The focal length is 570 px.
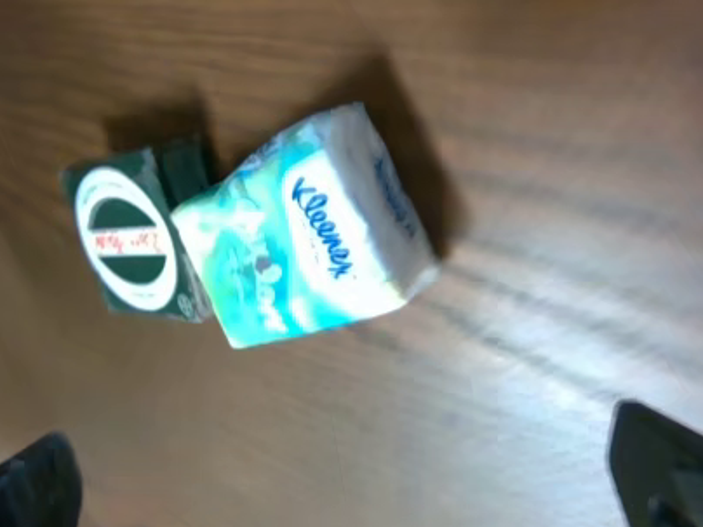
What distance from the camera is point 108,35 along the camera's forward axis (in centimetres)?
21.2

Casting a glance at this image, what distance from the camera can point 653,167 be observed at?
0.420 ft

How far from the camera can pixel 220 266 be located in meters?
0.176

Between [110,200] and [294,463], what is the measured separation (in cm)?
13.2

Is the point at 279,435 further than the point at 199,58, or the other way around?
the point at 279,435

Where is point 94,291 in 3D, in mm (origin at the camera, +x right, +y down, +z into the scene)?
(-133, 14, 286)

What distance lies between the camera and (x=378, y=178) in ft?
0.483

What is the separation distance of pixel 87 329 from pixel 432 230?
0.224 metres

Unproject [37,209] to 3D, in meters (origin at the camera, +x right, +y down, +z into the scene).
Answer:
(-0.167, -0.029, 0.290)

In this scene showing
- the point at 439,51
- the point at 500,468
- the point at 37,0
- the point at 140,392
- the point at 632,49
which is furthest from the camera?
the point at 140,392

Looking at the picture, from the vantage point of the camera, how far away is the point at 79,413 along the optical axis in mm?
351

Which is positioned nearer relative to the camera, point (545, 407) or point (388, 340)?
point (545, 407)

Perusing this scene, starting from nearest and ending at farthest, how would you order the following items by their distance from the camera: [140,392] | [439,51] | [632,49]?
[632,49] < [439,51] < [140,392]

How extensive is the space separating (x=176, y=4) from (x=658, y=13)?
5.74 inches

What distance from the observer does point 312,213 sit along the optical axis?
14.5 cm

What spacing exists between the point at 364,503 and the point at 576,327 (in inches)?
4.74

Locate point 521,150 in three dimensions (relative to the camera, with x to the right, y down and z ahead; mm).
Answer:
(42, -28, 143)

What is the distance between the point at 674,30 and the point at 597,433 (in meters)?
0.084

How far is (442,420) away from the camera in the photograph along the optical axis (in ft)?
0.615

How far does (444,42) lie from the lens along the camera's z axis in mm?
143

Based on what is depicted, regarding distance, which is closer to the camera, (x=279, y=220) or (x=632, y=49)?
(x=632, y=49)

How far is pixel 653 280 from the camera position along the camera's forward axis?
137 mm
